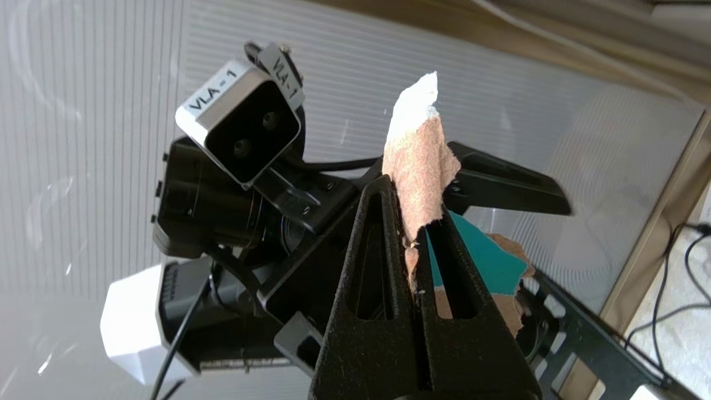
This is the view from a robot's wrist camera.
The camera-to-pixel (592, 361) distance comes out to 456 mm.
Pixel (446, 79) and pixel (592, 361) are 501 mm apart.
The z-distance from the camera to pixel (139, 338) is 372 mm.
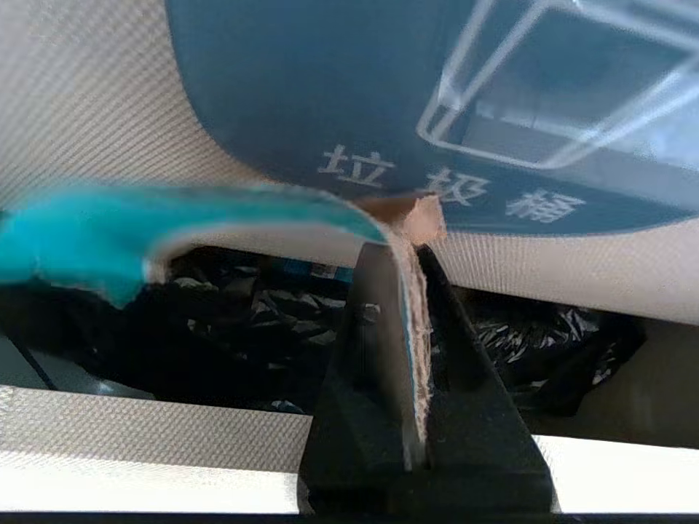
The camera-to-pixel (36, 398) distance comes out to 119 mm.
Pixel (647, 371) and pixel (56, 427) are 312 mm apart.
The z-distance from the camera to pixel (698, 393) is 257 mm.
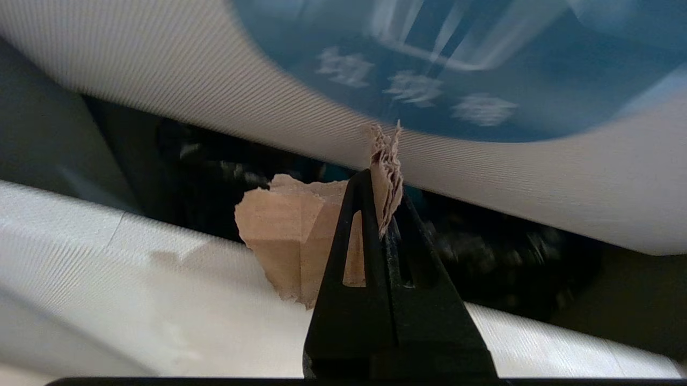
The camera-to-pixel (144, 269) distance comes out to 134 mm.
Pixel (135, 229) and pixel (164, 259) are 16 mm apart.
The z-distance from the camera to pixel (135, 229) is 132 mm.
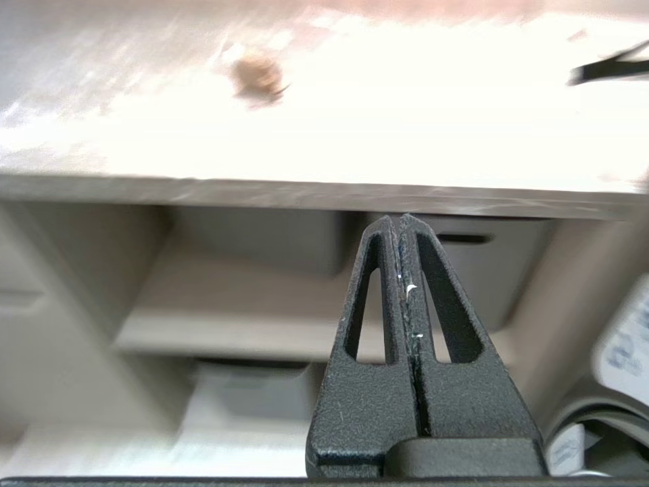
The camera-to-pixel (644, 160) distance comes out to 438 mm.
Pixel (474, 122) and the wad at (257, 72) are 269 mm apart.
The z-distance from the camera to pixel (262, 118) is 539 mm.
